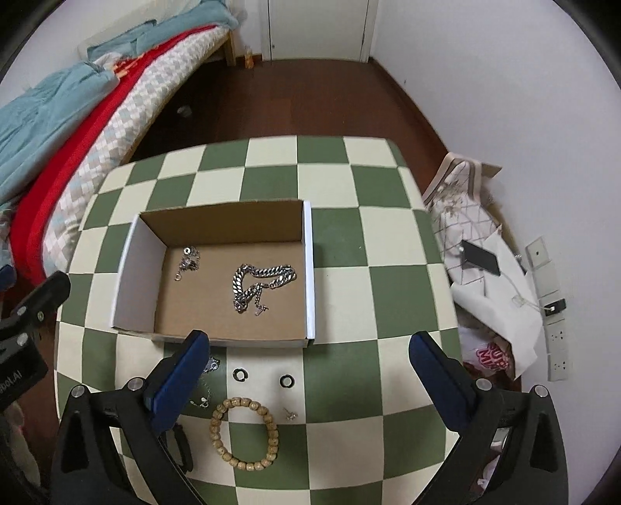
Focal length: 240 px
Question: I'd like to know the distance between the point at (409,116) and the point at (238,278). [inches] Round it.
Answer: 55

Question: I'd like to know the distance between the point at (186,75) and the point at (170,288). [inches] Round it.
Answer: 37

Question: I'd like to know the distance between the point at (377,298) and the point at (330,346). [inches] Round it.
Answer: 3

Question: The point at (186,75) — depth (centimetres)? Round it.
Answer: 63

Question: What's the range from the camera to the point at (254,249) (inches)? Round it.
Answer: 10

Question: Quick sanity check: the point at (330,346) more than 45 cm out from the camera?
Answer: No.

